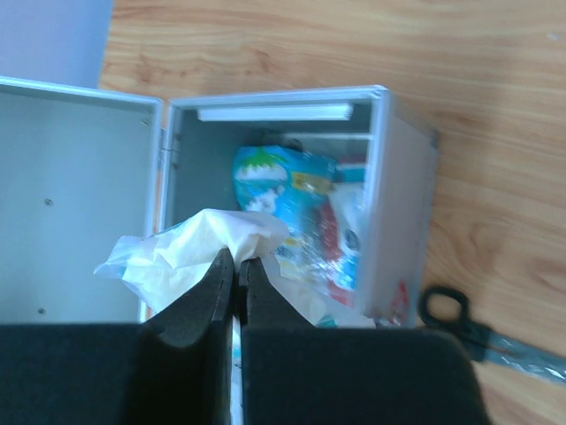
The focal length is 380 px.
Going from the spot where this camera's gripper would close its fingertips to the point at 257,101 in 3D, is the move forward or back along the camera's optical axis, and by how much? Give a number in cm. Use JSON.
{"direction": "forward", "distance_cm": 7.8}

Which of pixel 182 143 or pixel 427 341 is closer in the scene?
pixel 427 341

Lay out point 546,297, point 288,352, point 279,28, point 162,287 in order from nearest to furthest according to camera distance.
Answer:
1. point 288,352
2. point 162,287
3. point 546,297
4. point 279,28

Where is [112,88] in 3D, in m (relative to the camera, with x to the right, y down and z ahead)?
(-0.235, -0.170, 0.506)

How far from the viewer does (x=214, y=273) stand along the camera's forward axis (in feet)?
0.374

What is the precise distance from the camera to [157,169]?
27.0cm

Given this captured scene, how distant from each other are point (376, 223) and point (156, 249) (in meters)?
0.104

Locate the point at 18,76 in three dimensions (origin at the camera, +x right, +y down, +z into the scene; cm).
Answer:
(-35.9, -18.4, 48.4)

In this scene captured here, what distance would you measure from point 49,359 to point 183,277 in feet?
0.375

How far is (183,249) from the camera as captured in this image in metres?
0.143

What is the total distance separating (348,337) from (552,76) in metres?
0.284

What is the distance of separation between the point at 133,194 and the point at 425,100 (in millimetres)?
237

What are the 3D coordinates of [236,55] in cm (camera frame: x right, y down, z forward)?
(-4.8, -16.1, 38.6)

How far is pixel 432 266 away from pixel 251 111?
0.172 meters

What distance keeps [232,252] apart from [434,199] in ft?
0.654

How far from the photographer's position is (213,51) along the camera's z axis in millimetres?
403

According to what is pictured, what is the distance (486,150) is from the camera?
26.6cm

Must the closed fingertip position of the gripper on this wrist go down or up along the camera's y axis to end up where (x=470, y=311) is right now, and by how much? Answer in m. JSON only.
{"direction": "down", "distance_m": 0.049}

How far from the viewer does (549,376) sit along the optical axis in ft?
0.808

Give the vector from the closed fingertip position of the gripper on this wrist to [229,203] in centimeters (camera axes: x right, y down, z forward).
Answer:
(-3.0, -2.7, 18.2)

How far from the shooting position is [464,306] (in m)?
0.271

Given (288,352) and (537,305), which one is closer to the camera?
(288,352)

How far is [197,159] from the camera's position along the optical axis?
0.290 meters

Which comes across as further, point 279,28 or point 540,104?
point 279,28

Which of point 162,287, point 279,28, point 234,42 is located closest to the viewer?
point 162,287

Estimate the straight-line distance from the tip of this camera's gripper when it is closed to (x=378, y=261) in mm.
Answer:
83

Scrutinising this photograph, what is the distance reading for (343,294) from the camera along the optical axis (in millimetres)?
288
